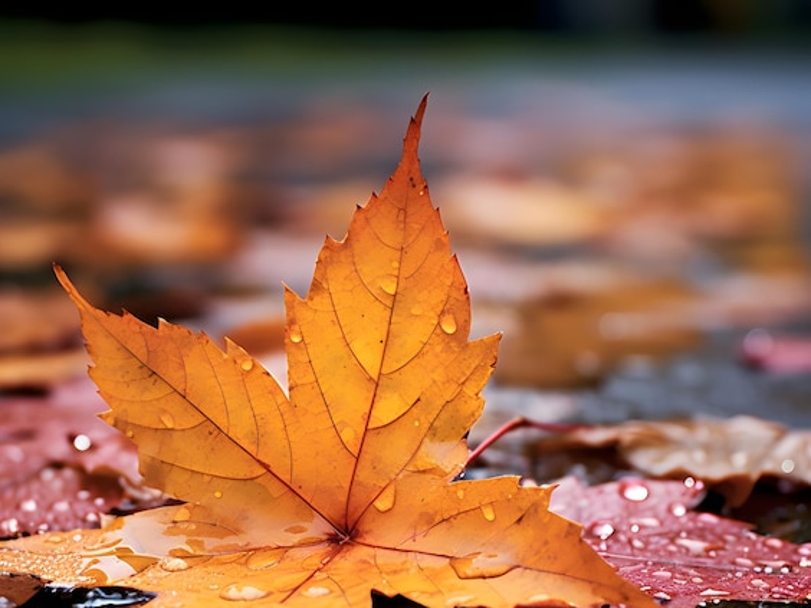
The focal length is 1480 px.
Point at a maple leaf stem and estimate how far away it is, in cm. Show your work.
Location: (514, 427)
Edge pixels: (470, 450), (581, 426)
Apparent size = √((581 − 470)² + (450 − 426)²) = 114 px
Actual size ≈ 2.0 cm
Depth = focal length × actual size ÷ apparent size = 1480 × 2.0 ÷ 114 = 26.0 cm
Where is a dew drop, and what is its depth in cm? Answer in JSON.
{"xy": [480, 567], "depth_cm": 20.4}
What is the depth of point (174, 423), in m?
0.216
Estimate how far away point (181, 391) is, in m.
0.215
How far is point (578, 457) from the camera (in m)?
0.287
